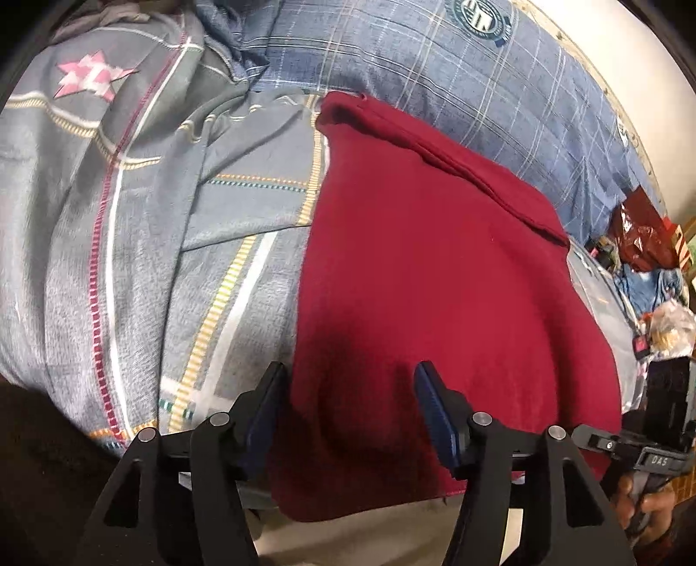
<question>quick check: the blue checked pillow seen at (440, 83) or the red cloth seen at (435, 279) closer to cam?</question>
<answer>the red cloth</answer>
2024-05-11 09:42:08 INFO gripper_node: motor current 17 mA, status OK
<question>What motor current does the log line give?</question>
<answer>17 mA</answer>
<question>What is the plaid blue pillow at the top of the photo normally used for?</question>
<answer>Resting your head on</answer>
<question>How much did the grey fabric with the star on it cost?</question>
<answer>The photo can't show what the grey fabric cost.</answer>
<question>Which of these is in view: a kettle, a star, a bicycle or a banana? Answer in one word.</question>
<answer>Star</answer>
